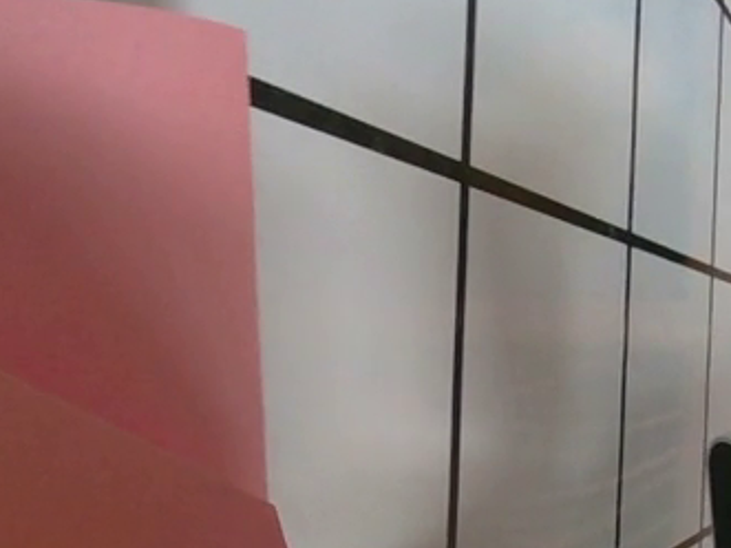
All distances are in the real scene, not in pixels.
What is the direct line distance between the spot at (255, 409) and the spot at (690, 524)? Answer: Approx. 25.6 centimeters.
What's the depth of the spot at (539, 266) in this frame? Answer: Approx. 19.9 centimeters.
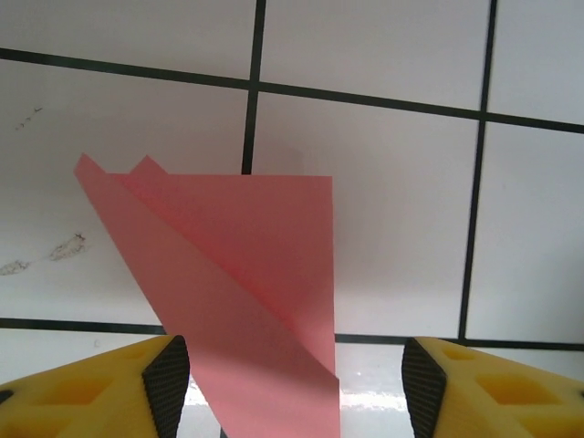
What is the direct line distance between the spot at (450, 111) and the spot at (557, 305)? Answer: Approx. 10.2 centimeters.
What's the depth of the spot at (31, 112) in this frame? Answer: Approx. 13.4 centimeters.
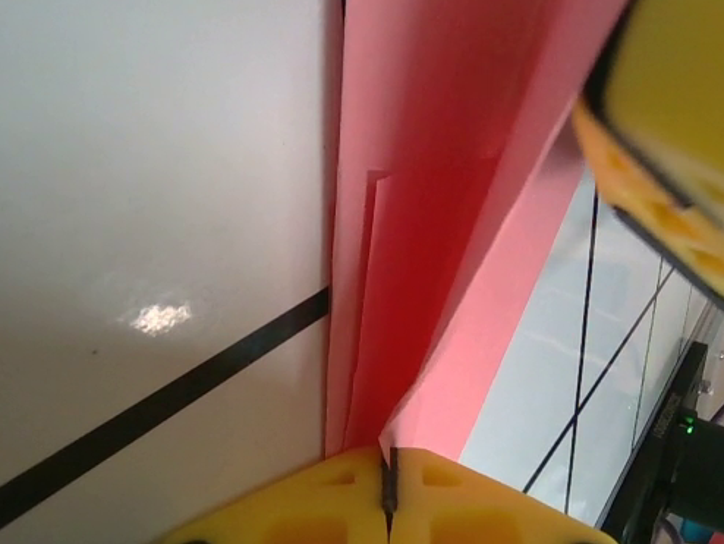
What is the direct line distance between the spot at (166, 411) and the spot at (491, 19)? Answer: Approx. 6.1 centimeters.
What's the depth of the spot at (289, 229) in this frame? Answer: Approx. 7.2 centimeters.
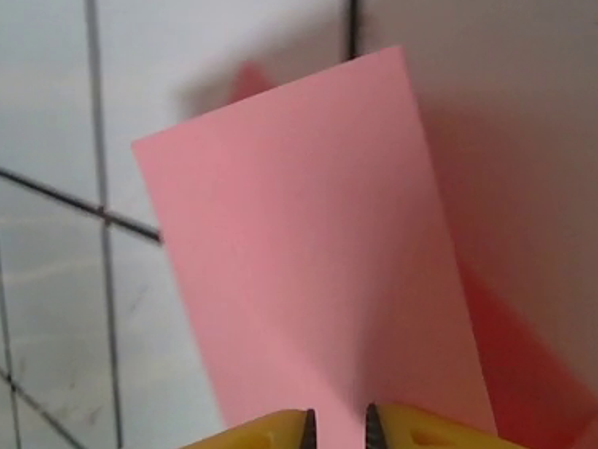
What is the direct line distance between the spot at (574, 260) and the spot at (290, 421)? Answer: Approx. 4.7 centimeters.
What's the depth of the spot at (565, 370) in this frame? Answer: Approx. 9.6 centimeters.
